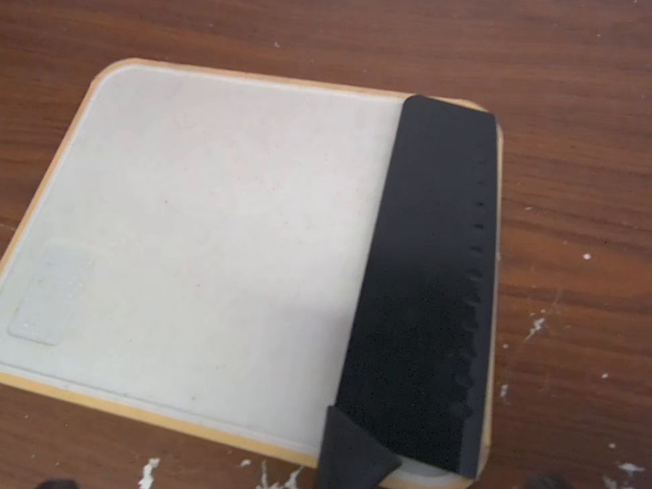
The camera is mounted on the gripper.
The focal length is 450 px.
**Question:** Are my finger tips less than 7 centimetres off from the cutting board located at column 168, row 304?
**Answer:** no

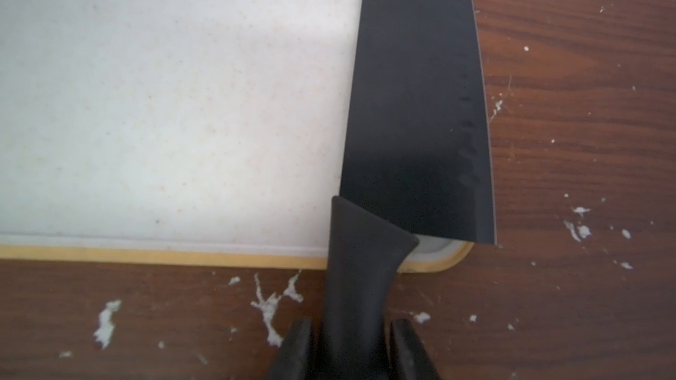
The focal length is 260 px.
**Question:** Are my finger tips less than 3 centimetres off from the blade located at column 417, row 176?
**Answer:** no

